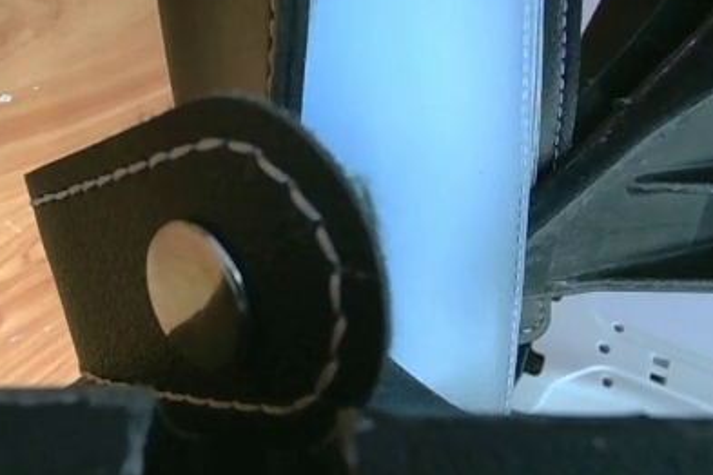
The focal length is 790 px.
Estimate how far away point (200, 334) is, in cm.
7.6
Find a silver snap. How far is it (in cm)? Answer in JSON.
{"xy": [191, 271], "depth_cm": 7.5}
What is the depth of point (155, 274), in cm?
7.9
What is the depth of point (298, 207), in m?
0.064
